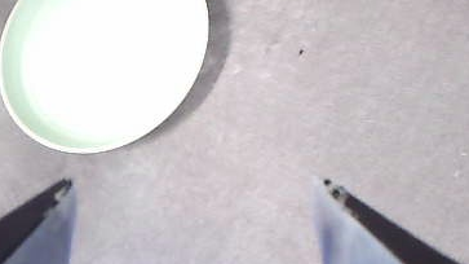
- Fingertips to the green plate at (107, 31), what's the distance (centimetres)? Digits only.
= 41.2
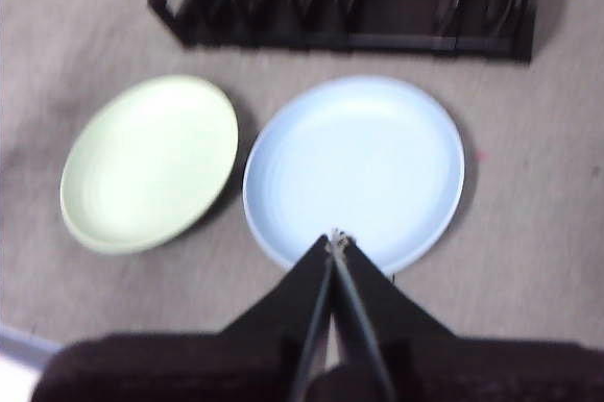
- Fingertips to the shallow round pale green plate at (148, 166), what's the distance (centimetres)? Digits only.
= 42.4
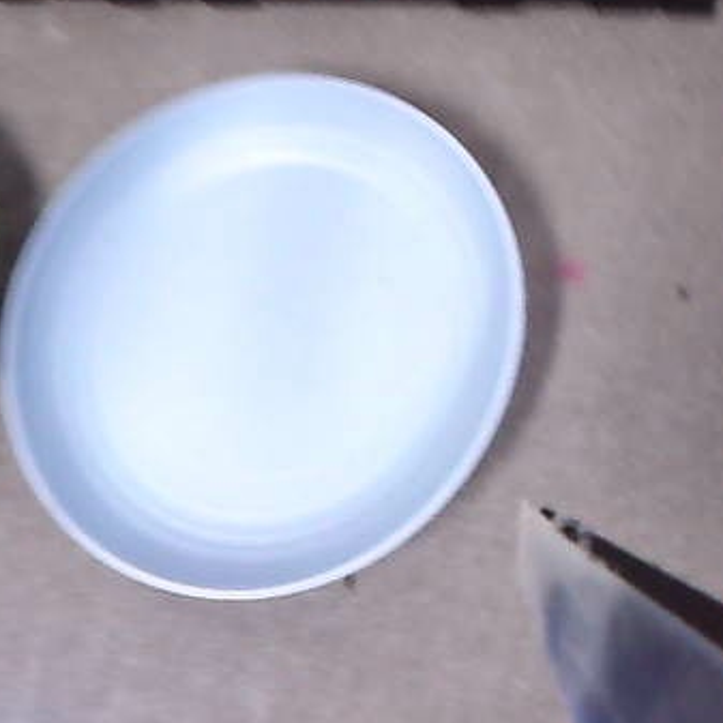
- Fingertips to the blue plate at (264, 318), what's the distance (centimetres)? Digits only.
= 24.7
